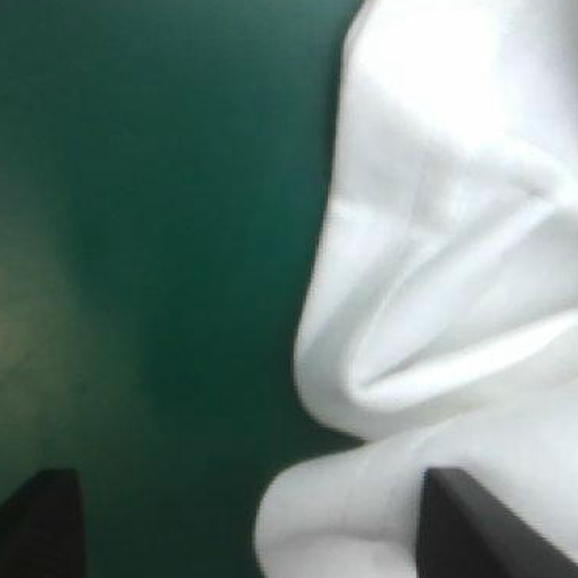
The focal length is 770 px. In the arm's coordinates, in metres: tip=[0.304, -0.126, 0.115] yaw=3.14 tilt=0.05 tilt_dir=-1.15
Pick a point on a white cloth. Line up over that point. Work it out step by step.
White cloth: at (527, 316)
Going straight down, the gripper lands at: (259, 422)
Error right in the picture ≈ 0.049 m
Error up in the picture ≈ 0.023 m
Picture right, in the arm's axes = (cos(yaw), sin(yaw)) = (cos(3.14), sin(3.14)) = (-1.000, 0.002)
Picture up, in the arm's axes = (-sin(yaw), cos(yaw)) = (-0.002, -1.000)
Move = error right * picture right + error up * picture up = 0.049 * (-1.000, 0.002) + 0.023 * (-0.002, -1.000) = (-0.049, -0.023) m
Goal = tip + move = (0.304, -0.126) + (-0.049, -0.023) = (0.255, -0.149) m
Distance to move = sqrt((-0.049)^2 + (-0.023)^2) = 0.054 m
Already lined up (within 0.02 m)? 0.054 >= 0.02, so no
